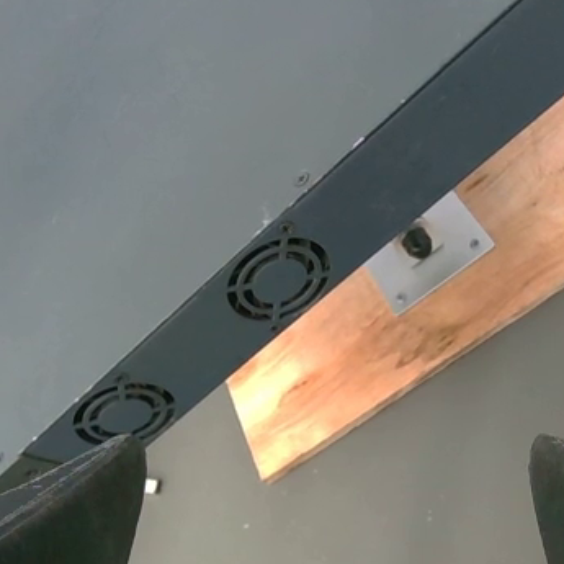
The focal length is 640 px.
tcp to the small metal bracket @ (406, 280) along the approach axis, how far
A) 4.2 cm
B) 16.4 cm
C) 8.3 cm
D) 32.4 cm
D)
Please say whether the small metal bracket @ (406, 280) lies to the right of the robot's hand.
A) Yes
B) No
A)
